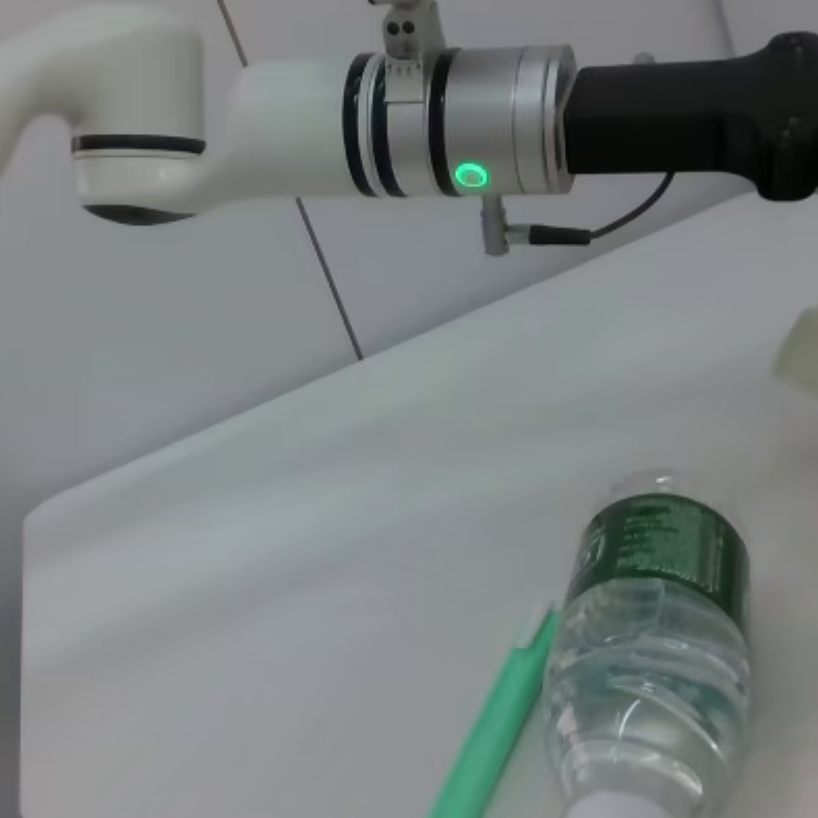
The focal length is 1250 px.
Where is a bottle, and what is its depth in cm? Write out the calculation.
Pixel: (645, 694)
Opposite edges: (547, 675), (750, 675)
Size in pixels = 750 - 547 = 203 px
Physical size: about 5.9 cm
Distance = focal length * physical size / size in pixels = 1250 * 5.9 / 203 = 36.3 cm
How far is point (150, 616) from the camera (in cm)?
64.0
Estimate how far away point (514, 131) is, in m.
0.47
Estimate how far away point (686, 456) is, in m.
0.59
